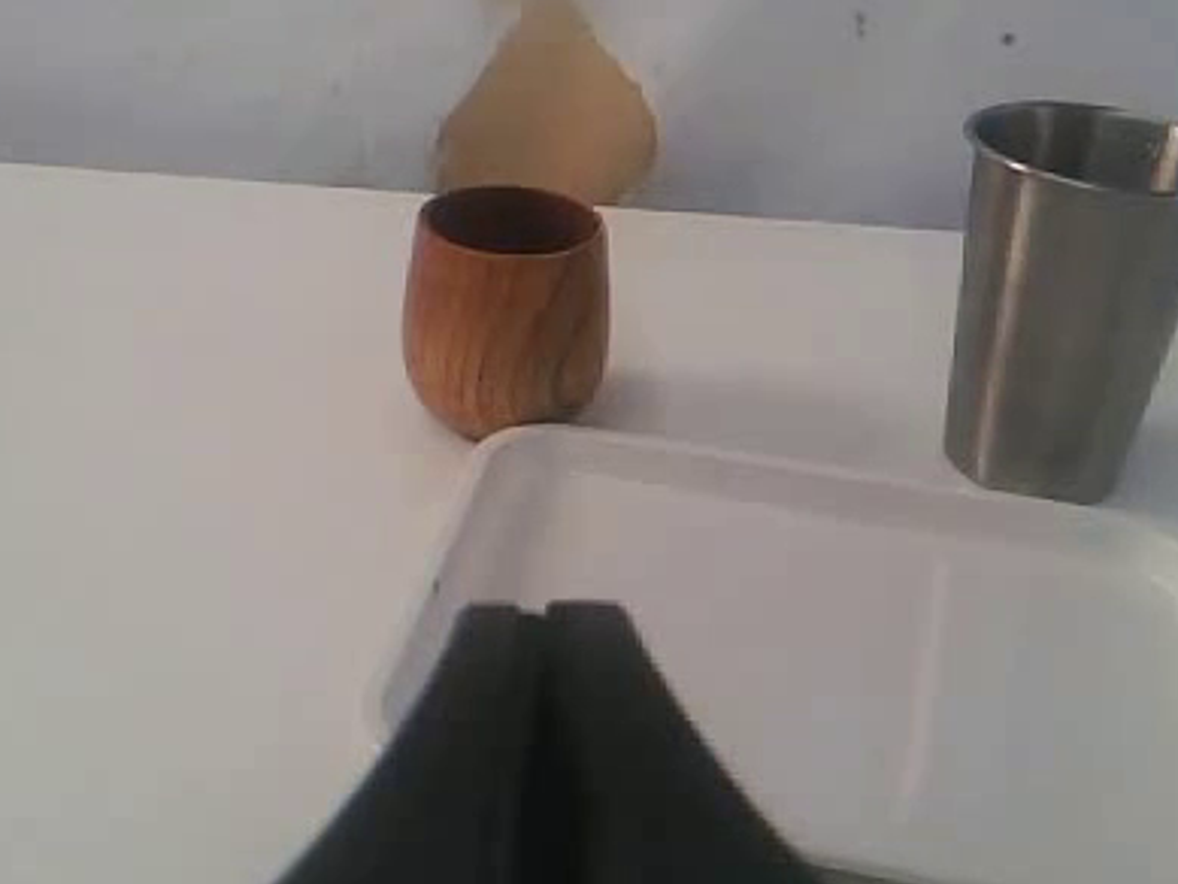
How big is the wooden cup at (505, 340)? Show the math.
Physical size ~ 8.7 cm
Edges: (505, 189), (505, 428)
Size in the image = 428 - 189 = 239 px
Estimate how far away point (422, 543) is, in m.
0.474
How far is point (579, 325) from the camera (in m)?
0.504
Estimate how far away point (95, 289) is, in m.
0.630
